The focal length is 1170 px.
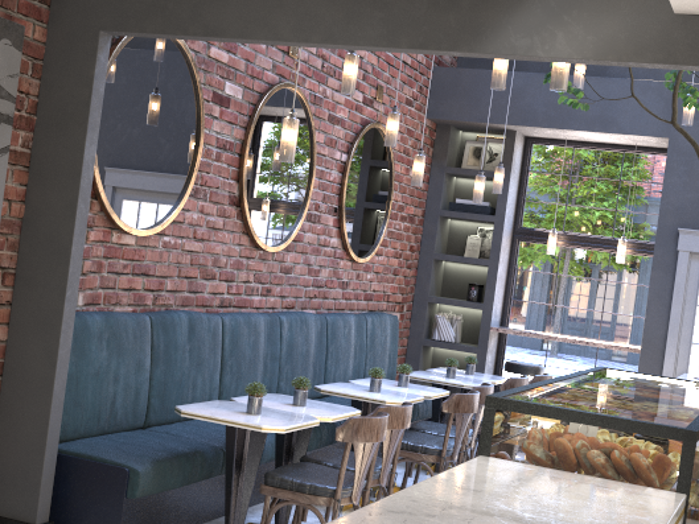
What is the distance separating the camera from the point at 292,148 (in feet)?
19.0

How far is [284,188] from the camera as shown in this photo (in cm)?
831

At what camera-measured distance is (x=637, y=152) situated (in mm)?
11184

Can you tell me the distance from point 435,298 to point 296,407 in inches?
205

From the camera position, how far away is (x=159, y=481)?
5.71 metres

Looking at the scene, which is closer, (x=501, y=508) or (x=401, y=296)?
(x=501, y=508)

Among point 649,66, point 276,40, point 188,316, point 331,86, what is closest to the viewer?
point 649,66

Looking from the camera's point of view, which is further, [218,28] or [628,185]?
[628,185]

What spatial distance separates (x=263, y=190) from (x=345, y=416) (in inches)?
86.3

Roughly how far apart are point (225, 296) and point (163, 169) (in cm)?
128

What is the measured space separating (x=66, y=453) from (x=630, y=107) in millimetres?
6579

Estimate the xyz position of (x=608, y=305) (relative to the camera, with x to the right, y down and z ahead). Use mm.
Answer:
(2474, 417, 11231)

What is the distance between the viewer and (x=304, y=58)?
841cm

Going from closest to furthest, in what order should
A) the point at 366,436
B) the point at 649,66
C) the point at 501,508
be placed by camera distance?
the point at 501,508, the point at 649,66, the point at 366,436

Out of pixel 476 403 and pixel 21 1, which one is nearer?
pixel 21 1

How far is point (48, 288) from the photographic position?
5.54 m

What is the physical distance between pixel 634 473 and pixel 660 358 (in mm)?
7788

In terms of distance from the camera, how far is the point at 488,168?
38.2 ft

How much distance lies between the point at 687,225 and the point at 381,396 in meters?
4.16

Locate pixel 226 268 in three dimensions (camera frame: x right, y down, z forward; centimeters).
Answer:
(-81, 4, 768)

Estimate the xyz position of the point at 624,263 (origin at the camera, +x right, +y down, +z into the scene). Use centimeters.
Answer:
(256, 1, 1097)

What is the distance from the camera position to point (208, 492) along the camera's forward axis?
21.6ft

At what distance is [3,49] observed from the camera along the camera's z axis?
17.2 ft
